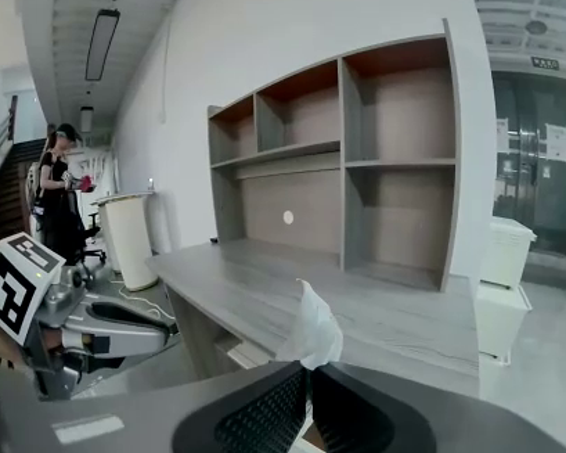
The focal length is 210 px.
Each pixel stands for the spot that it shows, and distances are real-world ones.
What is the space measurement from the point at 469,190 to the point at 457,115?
0.196m

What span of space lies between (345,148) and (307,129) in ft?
0.852

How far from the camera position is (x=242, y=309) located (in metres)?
0.376

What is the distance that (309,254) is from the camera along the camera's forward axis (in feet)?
2.273

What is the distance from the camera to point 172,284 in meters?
0.528

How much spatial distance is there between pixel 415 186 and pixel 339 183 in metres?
0.232

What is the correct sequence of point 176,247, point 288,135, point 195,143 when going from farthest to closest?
1. point 176,247
2. point 195,143
3. point 288,135

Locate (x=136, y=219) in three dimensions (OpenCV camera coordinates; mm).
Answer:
(-1134, -83, 1496)

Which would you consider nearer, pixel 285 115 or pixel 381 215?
pixel 381 215

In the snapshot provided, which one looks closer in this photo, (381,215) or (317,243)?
(381,215)

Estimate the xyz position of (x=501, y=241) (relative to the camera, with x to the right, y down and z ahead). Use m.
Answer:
(0.903, 0.025, 0.596)

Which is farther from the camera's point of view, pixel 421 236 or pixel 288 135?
pixel 288 135

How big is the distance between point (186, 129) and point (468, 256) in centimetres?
161.1

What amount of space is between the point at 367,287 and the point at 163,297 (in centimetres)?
143.3

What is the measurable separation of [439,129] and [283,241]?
654mm

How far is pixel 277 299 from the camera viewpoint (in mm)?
402

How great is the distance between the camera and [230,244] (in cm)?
91.2

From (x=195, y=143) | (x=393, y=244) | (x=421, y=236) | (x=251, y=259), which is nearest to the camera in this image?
(x=421, y=236)

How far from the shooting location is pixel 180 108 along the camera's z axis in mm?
1359

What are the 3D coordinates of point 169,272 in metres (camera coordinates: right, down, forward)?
(-0.356, 0.132, 0.611)

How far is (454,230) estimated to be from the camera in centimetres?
33.7

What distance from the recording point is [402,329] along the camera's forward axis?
26.4 centimetres

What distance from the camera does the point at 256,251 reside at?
778 mm
